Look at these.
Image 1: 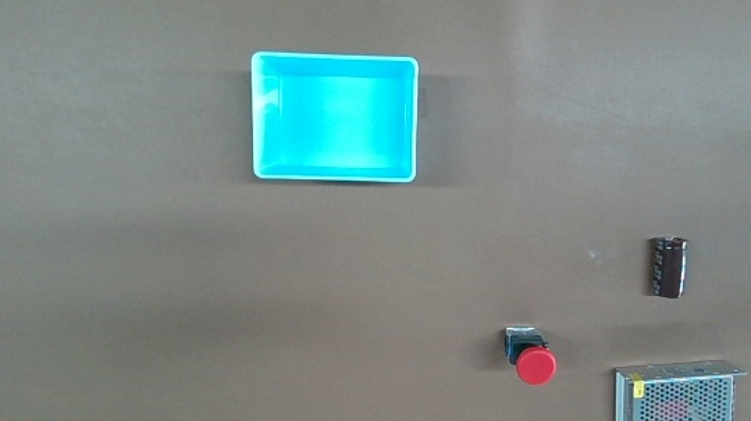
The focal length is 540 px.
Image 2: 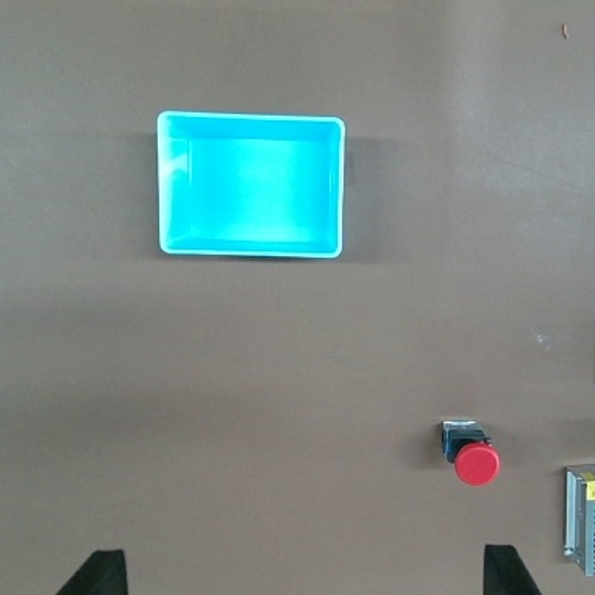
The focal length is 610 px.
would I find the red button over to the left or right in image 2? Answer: right
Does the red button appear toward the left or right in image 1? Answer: right
